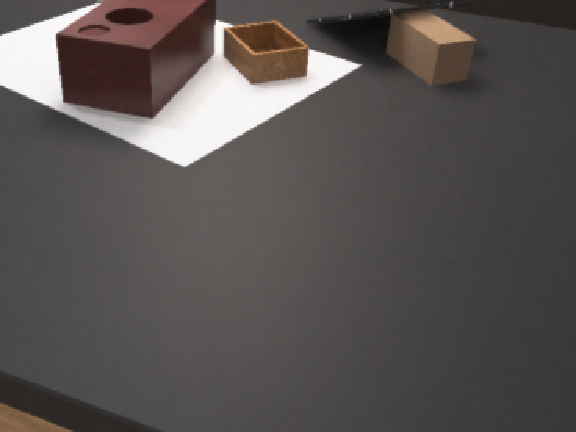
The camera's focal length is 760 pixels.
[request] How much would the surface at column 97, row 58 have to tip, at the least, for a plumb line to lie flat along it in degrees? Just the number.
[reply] 0
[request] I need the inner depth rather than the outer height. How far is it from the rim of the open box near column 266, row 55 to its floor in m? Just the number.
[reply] 0.028
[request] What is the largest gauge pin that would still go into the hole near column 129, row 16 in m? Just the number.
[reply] 0.047
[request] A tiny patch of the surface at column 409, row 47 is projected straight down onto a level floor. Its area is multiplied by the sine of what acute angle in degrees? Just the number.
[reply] 0
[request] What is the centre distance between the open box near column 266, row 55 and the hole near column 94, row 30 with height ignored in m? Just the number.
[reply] 0.186
